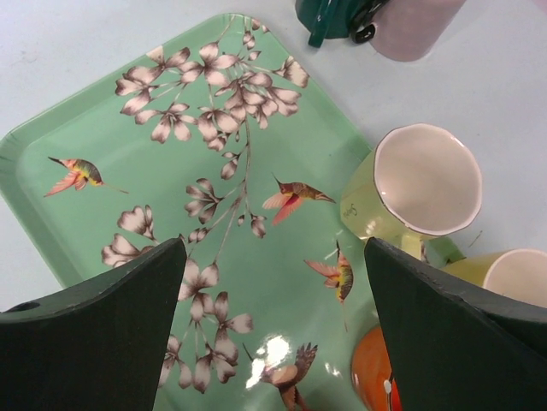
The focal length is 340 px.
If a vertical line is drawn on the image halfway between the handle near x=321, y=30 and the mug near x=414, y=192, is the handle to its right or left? left
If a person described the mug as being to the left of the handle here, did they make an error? yes
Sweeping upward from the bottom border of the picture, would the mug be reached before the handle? yes
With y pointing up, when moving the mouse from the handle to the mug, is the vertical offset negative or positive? negative
